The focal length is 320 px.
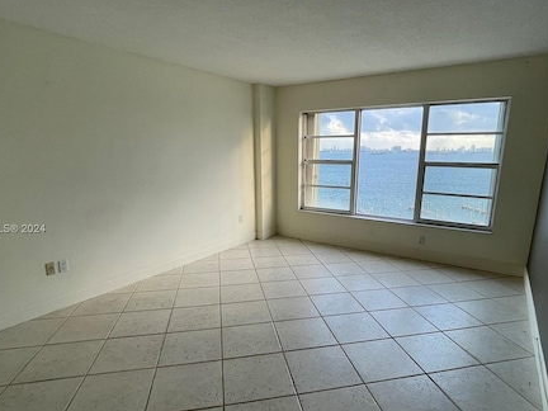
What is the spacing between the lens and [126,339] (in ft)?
7.82

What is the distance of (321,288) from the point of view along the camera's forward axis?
3252 millimetres

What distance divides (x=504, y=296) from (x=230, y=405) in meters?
2.81

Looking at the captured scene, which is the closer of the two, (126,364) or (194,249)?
(126,364)

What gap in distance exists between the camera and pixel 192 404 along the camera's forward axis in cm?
172

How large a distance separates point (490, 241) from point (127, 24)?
13.5ft

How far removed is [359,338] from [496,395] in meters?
0.89

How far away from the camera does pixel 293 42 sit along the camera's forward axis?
2.90 metres

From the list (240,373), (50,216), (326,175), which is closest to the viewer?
(240,373)

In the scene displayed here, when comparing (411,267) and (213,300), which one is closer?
(213,300)

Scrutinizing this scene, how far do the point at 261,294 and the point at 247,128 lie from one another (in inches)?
104

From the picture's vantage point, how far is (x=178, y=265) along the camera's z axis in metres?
3.97

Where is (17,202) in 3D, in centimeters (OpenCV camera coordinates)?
(-198, -1, 260)

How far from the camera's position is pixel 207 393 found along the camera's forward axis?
5.87 feet

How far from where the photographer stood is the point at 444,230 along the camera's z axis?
152 inches

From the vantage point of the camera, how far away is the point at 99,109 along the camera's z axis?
3104 mm

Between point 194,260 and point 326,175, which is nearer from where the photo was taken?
point 194,260

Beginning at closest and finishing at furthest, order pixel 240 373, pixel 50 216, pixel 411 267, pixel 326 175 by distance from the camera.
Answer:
pixel 240 373 → pixel 50 216 → pixel 411 267 → pixel 326 175

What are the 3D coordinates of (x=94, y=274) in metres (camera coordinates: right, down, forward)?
(-1.73, 0.69, 3.15)

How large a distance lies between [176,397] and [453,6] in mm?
2951

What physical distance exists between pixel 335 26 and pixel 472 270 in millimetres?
3093

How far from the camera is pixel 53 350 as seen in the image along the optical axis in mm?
2250

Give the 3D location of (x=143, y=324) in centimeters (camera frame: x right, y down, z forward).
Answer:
(-105, 98, 260)
